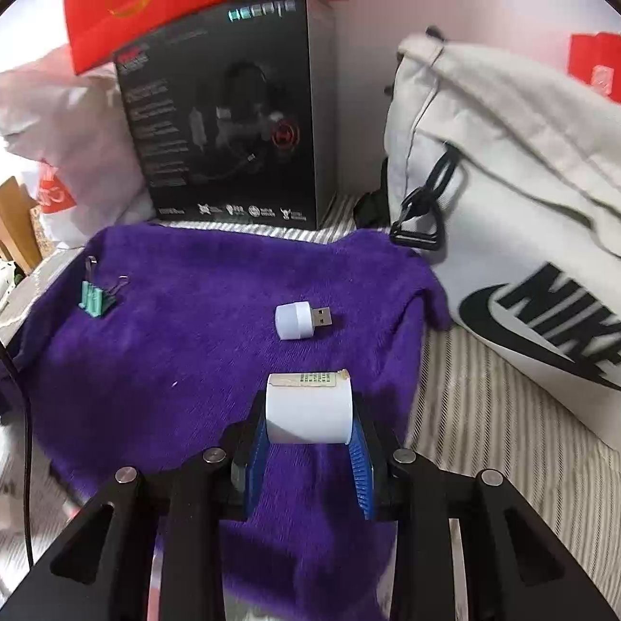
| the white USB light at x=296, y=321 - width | 2.4 cm |
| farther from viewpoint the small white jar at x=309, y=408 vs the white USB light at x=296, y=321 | the white USB light |
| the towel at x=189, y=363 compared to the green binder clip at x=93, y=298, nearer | the towel |
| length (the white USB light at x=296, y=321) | 3.7 cm |
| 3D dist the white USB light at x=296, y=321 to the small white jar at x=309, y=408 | 8.5 cm |
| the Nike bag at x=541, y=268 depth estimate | 11.3 cm |
